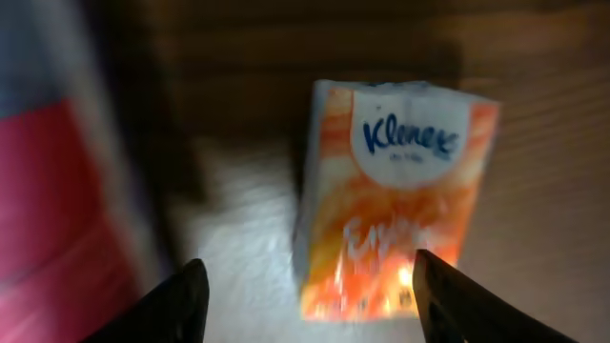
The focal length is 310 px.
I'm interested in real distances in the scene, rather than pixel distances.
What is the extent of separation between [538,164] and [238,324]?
13.5cm

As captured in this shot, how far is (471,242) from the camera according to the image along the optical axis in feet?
0.411

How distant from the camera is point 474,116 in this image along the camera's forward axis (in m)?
0.088

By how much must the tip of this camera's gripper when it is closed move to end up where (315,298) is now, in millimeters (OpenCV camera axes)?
(4, 7, 7)

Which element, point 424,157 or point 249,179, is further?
point 249,179

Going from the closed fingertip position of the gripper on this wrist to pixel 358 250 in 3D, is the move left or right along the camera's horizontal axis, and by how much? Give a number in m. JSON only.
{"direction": "right", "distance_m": 0.018}

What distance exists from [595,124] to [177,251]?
6.43 inches

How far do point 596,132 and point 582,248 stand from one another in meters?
0.051

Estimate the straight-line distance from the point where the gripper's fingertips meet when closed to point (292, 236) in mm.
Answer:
26

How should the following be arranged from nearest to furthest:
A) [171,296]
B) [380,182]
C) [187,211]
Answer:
1. [171,296]
2. [380,182]
3. [187,211]

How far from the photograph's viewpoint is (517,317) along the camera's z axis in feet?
0.198

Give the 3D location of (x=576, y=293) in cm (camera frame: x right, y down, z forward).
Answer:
(12.3, 5.6, 13.8)

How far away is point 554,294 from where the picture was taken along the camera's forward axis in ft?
0.450

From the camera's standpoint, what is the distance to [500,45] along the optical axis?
0.103 m

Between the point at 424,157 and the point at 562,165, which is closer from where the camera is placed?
the point at 424,157

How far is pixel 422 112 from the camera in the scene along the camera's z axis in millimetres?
86

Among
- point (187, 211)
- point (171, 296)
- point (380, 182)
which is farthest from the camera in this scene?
point (187, 211)

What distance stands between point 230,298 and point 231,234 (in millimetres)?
29

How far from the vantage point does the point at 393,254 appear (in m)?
0.098

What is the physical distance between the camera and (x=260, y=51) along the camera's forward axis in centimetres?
9.7

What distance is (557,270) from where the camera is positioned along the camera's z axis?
0.133 metres

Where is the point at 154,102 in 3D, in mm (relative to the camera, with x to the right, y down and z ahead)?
(-48, -22, 99)

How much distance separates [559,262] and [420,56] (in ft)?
0.360

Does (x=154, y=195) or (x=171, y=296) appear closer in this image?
(x=171, y=296)

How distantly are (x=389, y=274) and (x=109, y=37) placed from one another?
0.114 m

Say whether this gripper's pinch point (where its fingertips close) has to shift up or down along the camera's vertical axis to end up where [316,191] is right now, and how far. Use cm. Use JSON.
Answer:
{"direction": "up", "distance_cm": 2.8}

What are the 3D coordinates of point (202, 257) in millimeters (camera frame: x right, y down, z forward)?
(-38, 33, 117)
